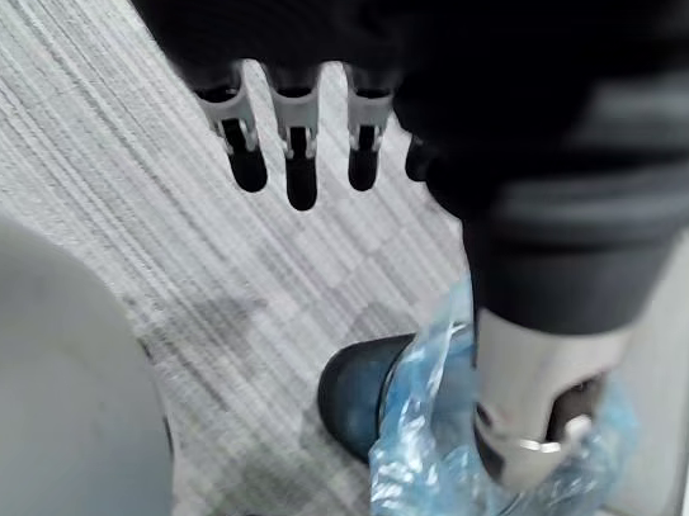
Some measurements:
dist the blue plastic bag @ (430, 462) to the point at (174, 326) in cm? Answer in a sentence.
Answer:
The point at (174, 326) lies at a distance from the blue plastic bag @ (430, 462) of about 38.5 cm.
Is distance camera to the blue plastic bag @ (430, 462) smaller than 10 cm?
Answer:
Nope
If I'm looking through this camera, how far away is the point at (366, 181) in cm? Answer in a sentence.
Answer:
The depth of the point at (366, 181) is 18.9 cm.
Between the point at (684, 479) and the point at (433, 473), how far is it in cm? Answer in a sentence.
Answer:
The distance of the point at (433, 473) from the point at (684, 479) is about 38.9 cm.
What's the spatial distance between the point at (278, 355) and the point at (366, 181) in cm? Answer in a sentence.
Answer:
The point at (278, 355) and the point at (366, 181) sit about 44.8 cm from each other.
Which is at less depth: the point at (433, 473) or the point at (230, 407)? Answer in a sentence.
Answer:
Between the point at (433, 473) and the point at (230, 407), the one that comes first in depth is the point at (433, 473).
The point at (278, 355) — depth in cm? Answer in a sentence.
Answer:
The distance from the camera to the point at (278, 355) is 58.1 cm.
